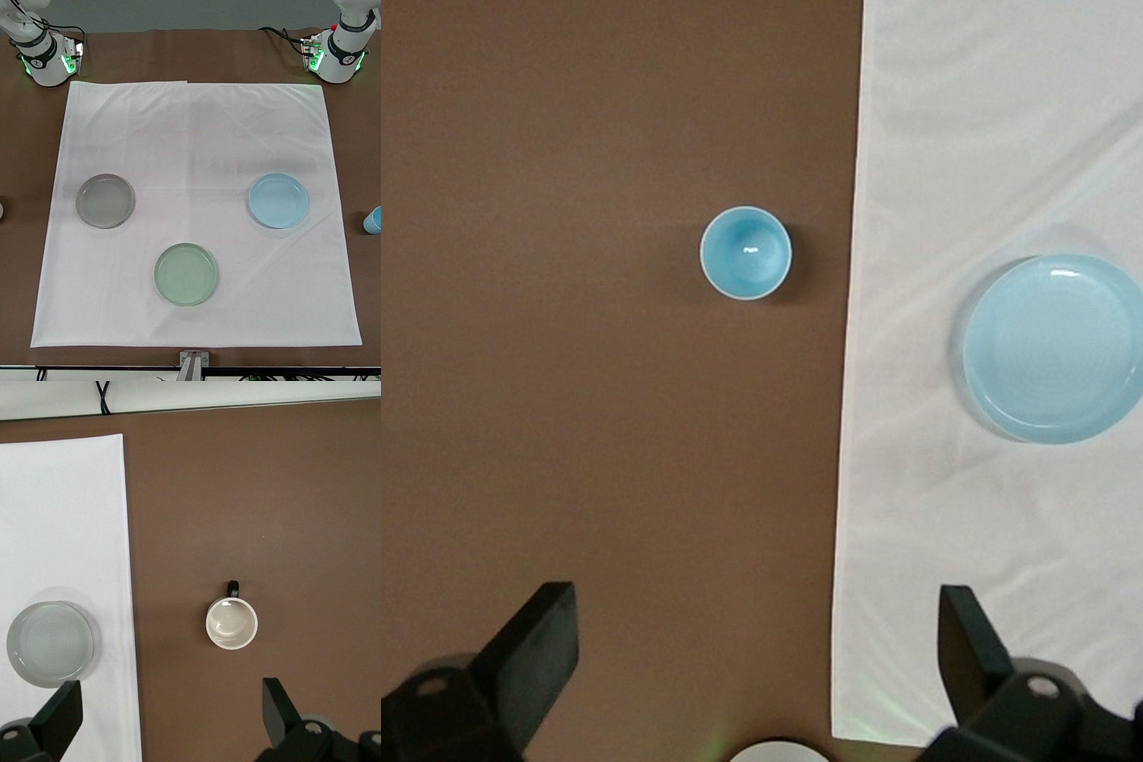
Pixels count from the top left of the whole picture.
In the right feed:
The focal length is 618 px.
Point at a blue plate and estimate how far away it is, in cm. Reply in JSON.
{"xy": [1059, 348], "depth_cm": 59.4}
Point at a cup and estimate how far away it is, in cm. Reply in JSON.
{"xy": [745, 252], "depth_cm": 58.9}
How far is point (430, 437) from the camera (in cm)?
63.7
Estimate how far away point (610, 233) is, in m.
0.60
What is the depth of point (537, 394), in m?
0.62
